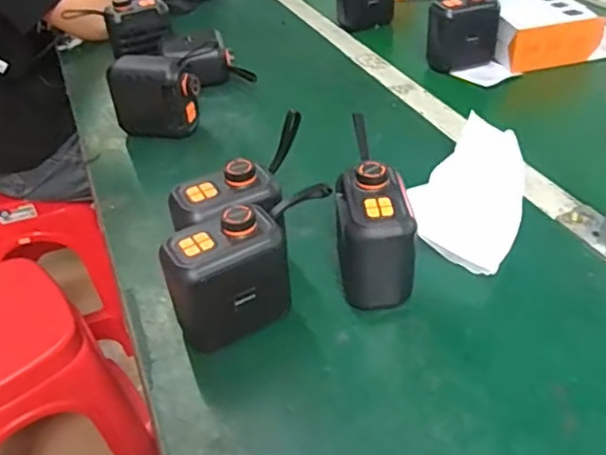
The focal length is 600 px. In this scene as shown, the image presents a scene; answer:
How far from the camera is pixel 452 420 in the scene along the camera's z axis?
0.411 metres

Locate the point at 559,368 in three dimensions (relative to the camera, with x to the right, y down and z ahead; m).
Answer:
(0.189, 0.104, 0.438)

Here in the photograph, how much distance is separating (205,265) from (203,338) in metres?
0.067

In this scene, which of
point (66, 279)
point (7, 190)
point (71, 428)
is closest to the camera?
point (7, 190)

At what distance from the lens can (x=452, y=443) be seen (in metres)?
0.397

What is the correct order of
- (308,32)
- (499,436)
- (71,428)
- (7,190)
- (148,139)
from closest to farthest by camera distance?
1. (499,436)
2. (148,139)
3. (308,32)
4. (7,190)
5. (71,428)

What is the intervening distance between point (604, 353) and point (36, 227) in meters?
1.158

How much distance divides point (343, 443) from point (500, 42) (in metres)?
0.628

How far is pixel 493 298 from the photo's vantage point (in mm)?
493

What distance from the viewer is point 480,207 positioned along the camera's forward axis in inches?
22.43

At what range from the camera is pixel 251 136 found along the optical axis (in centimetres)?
74.2

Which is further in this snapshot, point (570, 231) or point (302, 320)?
point (570, 231)

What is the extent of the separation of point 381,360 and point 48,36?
2.912 feet

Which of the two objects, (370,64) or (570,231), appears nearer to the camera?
(570,231)

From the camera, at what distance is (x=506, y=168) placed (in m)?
0.609

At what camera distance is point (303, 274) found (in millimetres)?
528

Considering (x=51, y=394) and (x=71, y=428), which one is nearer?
(x=51, y=394)

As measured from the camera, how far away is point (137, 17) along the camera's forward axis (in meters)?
0.863

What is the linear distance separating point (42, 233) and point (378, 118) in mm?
876

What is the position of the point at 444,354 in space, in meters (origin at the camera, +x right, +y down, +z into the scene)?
(0.109, 0.097, 0.456)

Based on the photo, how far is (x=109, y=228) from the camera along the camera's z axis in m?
0.615

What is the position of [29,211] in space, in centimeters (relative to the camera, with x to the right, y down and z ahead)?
(-57.2, -3.4, 124.7)

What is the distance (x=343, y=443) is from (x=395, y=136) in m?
0.405
